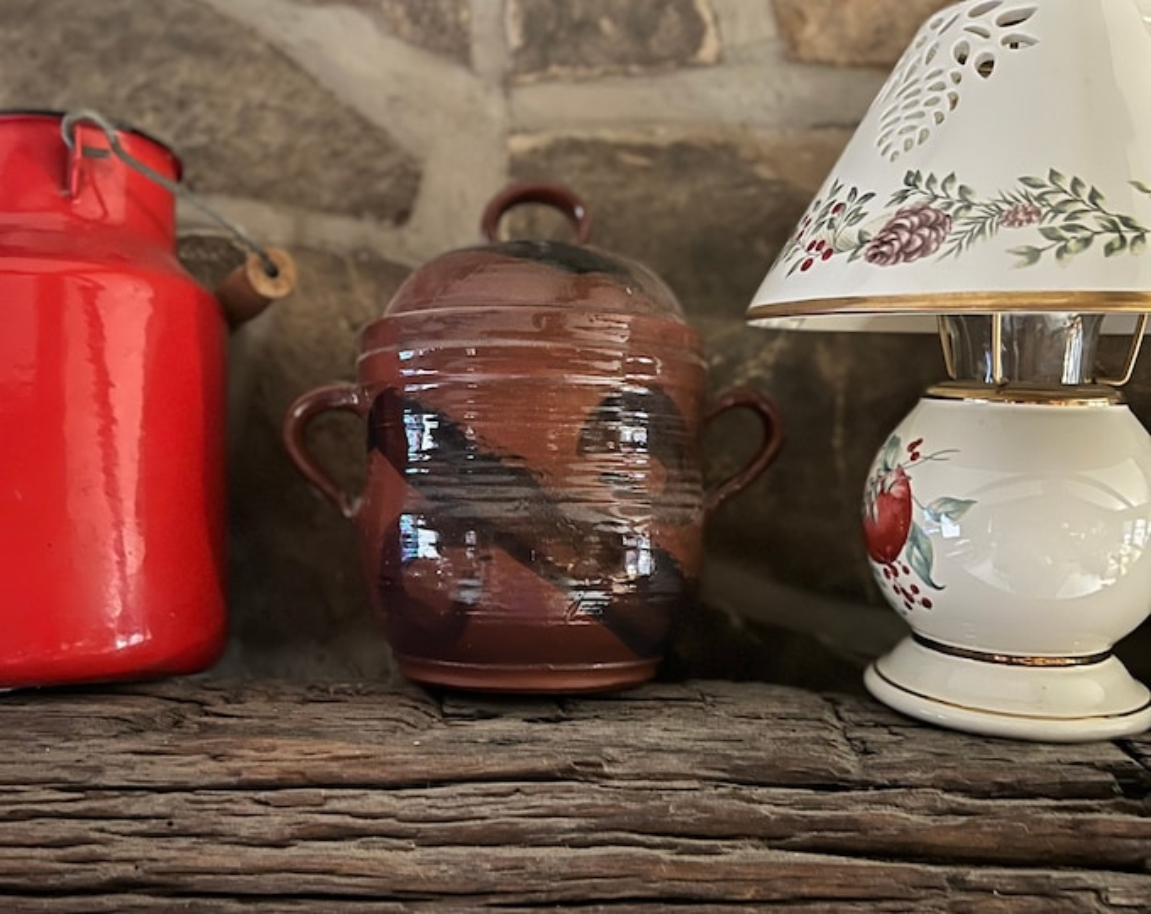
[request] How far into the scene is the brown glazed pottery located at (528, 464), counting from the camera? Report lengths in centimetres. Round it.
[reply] approx. 57 cm
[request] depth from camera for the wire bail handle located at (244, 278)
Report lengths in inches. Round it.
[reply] approx. 25 in
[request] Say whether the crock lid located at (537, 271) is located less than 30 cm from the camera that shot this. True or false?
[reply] false
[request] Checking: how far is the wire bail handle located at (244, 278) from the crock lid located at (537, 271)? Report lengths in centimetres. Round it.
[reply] approx. 12 cm
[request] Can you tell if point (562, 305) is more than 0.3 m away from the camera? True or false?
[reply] true
